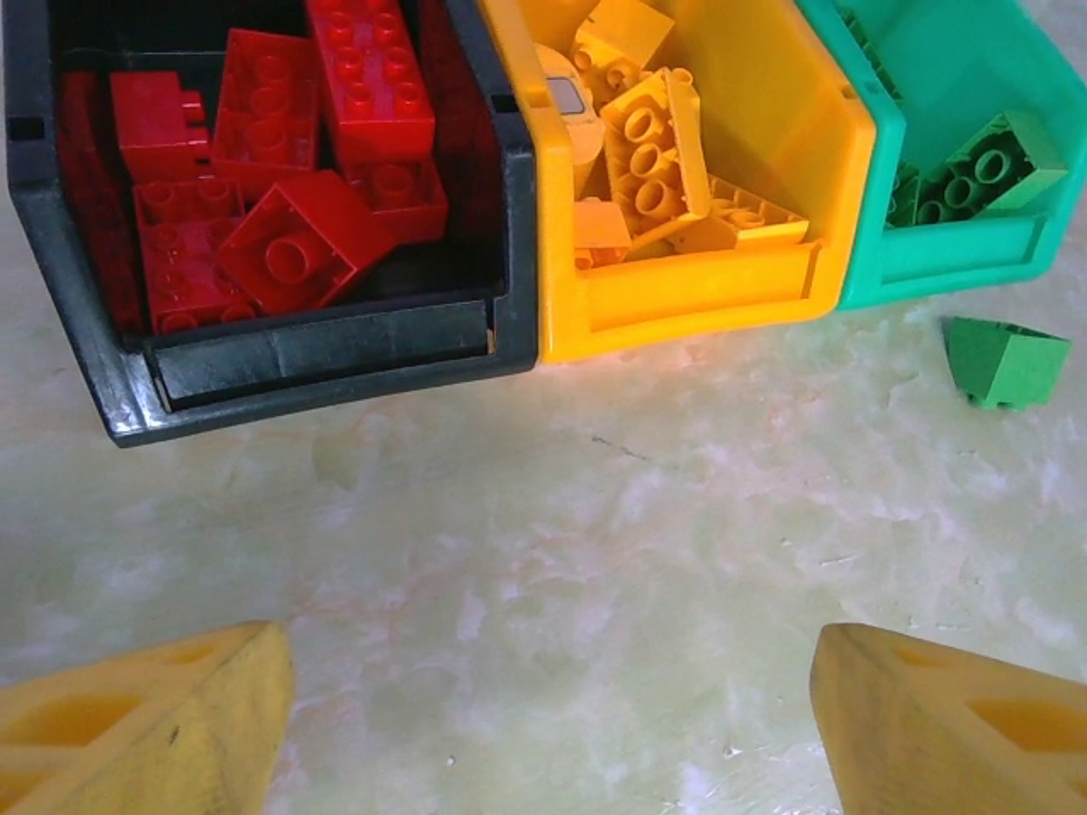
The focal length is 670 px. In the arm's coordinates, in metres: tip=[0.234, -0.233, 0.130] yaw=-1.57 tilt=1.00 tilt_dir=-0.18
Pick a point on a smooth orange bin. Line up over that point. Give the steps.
Smooth orange bin: pixel (787, 126)
Spot straight below the gripper: (449, 677)
Offset right in the image ≈ 0.101 m
Offset up in the image ≈ 0.187 m
Image right, in the arm's axes = (cos(yaw), sin(yaw)) = (cos(-1.57), sin(-1.57)) = (0.001, -1.000)
Image up, in the arm's axes = (-sin(yaw), cos(yaw)) = (1.000, 0.001)
Move = offset right × image right + offset up × image up = 0.101 × (0.001, -1.000) + 0.187 × (1.000, 0.001) = (0.187, -0.101) m
New position = tip + move = (0.234, -0.233) + (0.187, -0.101) = (0.421, -0.334) m
Length of the move = √(0.187² + (-0.101)²) = 0.213 m
Lined up before moving (within 0.02 m)? 0.213 ≥ 0.02, so no
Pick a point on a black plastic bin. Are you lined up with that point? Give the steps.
Black plastic bin: pixel (444, 314)
Spot straight below the gripper: (449, 677)
Offset right in the image ≈ -0.015 m
Offset up in the image ≈ 0.095 m
Image right, in the arm's axes = (cos(yaw), sin(yaw)) = (cos(-1.57), sin(-1.57)) = (0.001, -1.000)
Image up, in the arm's axes = (-sin(yaw), cos(yaw)) = (1.000, 0.001)
Move = offset right × image right + offset up × image up = -0.015 × (0.001, -1.000) + 0.095 × (1.000, 0.001) = (0.095, 0.015) m
New position = tip + move = (0.234, -0.233) + (0.095, 0.015) = (0.329, -0.218) m
Length of the move = √(0.095² + 0.015²) = 0.096 m
Lined up (within 0.02 m)? 0.096 ≥ 0.02, so no
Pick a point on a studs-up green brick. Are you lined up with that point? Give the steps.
Studs-up green brick: pixel (1006, 365)
Spot straight below the gripper: (449, 677)
Offset right in the image ≈ 0.215 m
Offset up in the image ≈ 0.124 m
Image right, in the arm's axes = (cos(yaw), sin(yaw)) = (cos(-1.57), sin(-1.57)) = (0.001, -1.000)
Image up, in the arm's axes = (-sin(yaw), cos(yaw)) = (1.000, 0.001)
Move = offset right × image right + offset up × image up = 0.215 × (0.001, -1.000) + 0.124 × (1.000, 0.001) = (0.124, -0.215) m
New position = tip + move = (0.234, -0.233) + (0.124, -0.215) = (0.358, -0.448) m
Length of the move = √(0.124² + (-0.215)²) = 0.248 m
Lined up (within 0.02 m)? 0.248 ≥ 0.02, so no
